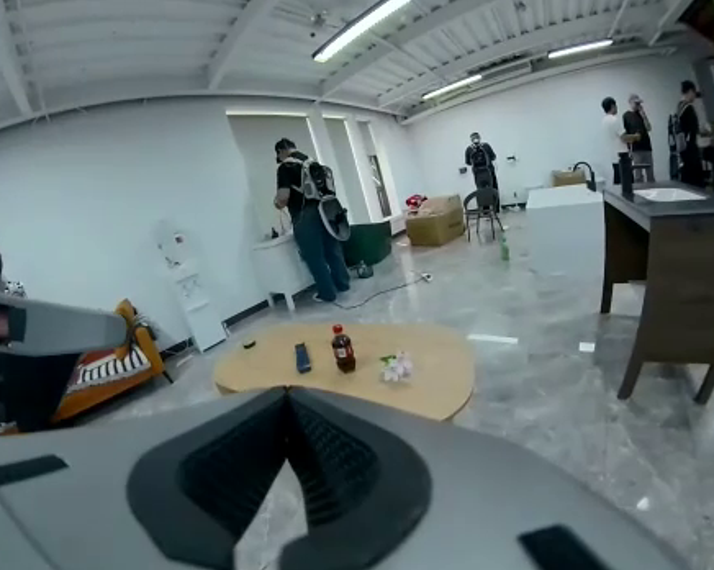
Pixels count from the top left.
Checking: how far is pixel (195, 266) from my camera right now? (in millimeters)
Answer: About 1969 millimeters.
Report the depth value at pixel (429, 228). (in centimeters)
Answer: It's about 384 centimeters away.
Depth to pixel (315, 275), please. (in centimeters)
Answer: I'd estimate 259 centimeters.
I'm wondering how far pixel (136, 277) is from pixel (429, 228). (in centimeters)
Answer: 391 centimeters or so.
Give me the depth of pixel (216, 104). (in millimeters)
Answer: The camera is 2235 millimeters from pixel (216, 104).
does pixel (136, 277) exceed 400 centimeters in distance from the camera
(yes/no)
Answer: No.
